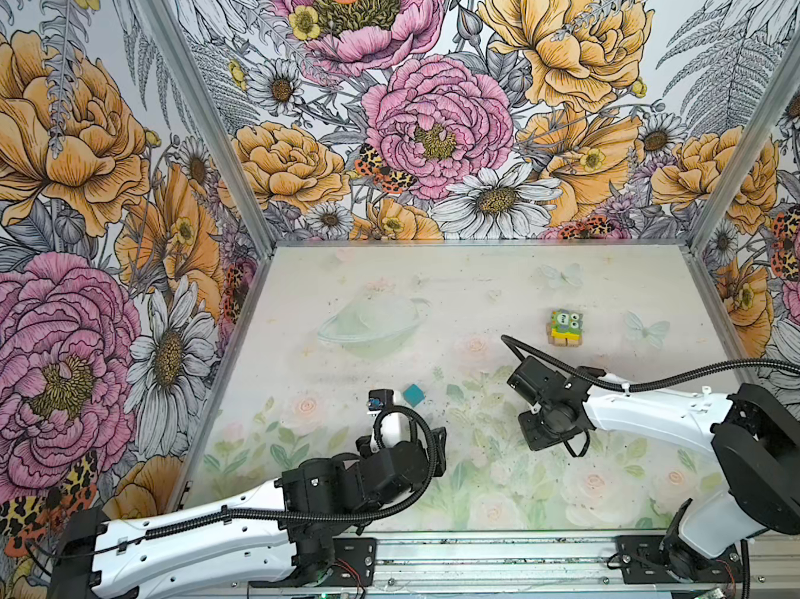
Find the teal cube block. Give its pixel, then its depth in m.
(413, 394), 0.934 m
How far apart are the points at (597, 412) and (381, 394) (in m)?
0.31
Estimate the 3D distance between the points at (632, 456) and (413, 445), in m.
0.49
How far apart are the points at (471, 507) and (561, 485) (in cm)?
17.3
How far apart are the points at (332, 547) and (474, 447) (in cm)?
31.1
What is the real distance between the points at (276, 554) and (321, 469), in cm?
17.1
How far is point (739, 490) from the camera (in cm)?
47.0
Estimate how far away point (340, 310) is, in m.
1.10
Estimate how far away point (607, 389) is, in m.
0.59
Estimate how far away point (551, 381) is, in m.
0.71
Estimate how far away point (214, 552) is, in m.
0.49
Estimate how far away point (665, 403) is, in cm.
53.3
